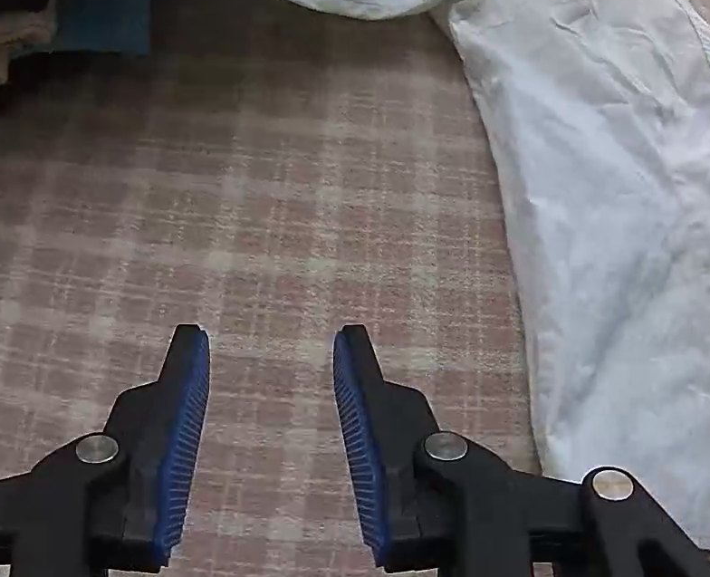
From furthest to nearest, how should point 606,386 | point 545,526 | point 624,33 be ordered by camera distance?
1. point 624,33
2. point 606,386
3. point 545,526

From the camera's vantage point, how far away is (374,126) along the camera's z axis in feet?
0.974

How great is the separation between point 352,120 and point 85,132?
148 mm

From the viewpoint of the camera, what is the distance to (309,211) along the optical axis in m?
0.273

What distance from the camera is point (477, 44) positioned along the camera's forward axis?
11.99 inches

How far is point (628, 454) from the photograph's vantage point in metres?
0.258

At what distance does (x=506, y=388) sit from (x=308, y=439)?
0.317 ft

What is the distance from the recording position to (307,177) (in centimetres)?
27.9

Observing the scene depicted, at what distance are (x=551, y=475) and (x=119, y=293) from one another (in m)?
0.222

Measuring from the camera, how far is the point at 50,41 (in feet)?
0.753

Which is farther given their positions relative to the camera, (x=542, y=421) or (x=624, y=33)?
(x=624, y=33)

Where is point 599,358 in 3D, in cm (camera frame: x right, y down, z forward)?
(12.9, 4.0, 27.3)

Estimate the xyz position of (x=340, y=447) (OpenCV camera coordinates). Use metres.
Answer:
(-0.005, 0.070, 0.238)

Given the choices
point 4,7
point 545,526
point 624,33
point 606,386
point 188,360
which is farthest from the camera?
point 624,33

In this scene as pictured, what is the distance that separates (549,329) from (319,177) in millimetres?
142

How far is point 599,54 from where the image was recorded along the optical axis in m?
0.319

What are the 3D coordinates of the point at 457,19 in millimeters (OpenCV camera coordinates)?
(67, -160, 307)

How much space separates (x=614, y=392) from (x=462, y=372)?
3.47 inches

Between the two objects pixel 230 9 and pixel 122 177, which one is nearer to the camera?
pixel 122 177

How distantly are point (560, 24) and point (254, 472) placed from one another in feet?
1.038

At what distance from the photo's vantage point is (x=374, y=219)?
277 millimetres

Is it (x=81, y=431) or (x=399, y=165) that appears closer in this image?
(x=81, y=431)

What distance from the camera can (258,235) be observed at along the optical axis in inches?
10.41
